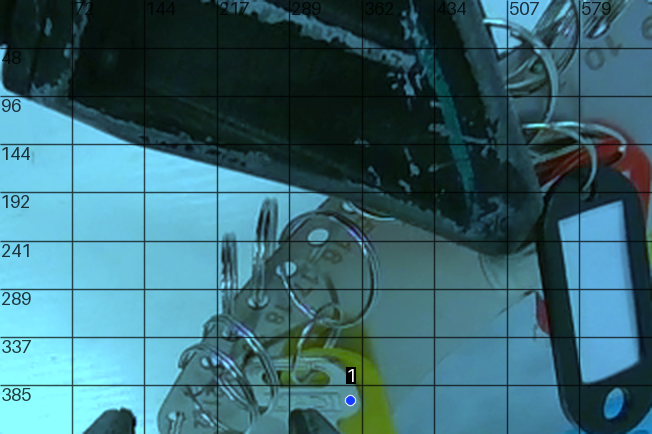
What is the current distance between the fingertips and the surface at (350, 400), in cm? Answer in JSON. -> {"value_cm": 3.1}
